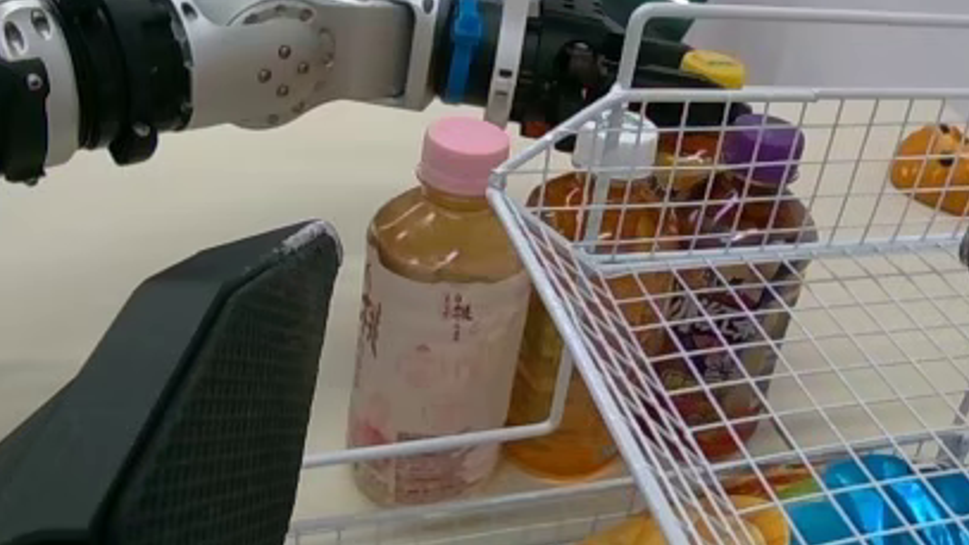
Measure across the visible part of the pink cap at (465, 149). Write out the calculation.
Actual size ≈ 2.7 cm
Endpoints: (458, 194), (470, 119)
Size in pixels = √((470 − 458)² + (194 − 119)²) = 76 px
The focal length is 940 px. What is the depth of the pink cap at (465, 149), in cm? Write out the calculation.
Depth = focal length × actual size ÷ size in pixels = 940 × 2.7 ÷ 76 = 33.4 cm
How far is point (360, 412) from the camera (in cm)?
35.6
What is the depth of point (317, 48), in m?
0.373
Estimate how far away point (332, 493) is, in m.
0.370
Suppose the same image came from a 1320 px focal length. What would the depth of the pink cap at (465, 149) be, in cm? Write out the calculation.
Depth = focal length × actual size ÷ size in pixels = 1320 × 2.7 ÷ 76 = 46.9 cm
